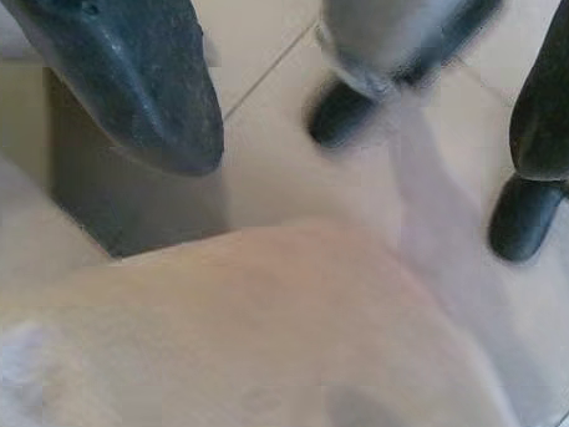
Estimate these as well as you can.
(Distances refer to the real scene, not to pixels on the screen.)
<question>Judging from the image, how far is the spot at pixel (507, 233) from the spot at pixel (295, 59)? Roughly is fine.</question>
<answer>roughly 352 millimeters</answer>
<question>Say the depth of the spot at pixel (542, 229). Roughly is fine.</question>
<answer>Looks like 613 millimeters.</answer>
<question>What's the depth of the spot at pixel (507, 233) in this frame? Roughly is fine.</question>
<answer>That's 620 millimeters.</answer>
